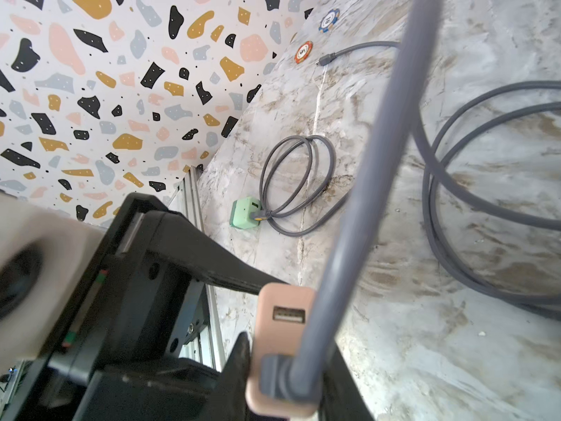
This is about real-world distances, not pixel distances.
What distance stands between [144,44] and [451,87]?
0.53 m

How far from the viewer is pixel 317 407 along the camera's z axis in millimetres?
73

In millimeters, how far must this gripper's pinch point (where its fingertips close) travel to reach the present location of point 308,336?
26

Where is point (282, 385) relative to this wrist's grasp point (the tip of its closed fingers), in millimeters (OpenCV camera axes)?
(-1, 1, -21)

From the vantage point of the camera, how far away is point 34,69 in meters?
0.44

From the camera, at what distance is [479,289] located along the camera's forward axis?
0.16m

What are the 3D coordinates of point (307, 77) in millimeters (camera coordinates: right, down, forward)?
(46, -207, 393)

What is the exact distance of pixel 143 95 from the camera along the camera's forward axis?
519 millimetres

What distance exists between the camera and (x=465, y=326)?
16.2cm

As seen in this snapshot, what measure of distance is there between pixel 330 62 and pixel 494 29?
20.4 cm

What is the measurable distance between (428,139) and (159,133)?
570 millimetres

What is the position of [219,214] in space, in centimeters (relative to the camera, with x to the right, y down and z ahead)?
(-11.8, 0.7, 45.8)

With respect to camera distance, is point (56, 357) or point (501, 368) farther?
point (501, 368)

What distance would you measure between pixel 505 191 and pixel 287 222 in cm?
21.7

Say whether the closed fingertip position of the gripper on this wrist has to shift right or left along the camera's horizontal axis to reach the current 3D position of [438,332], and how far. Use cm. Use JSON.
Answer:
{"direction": "right", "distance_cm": 11.3}

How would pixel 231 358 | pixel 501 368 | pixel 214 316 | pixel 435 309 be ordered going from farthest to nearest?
1. pixel 214 316
2. pixel 435 309
3. pixel 501 368
4. pixel 231 358

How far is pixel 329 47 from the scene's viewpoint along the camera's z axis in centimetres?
37.8

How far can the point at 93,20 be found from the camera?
0.43 meters

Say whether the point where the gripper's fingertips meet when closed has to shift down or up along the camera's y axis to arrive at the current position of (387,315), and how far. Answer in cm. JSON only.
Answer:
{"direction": "down", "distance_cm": 3.2}

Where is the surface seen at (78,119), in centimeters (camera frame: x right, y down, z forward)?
(-43.0, -18.0, 50.9)

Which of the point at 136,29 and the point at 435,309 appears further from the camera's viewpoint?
the point at 136,29

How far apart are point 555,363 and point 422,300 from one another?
0.07m

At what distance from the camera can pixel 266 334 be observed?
86 mm

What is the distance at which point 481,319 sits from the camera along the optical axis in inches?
6.17

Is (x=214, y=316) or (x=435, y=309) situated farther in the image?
(x=214, y=316)

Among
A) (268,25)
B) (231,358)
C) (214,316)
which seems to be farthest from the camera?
(268,25)

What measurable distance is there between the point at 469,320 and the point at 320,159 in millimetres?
216
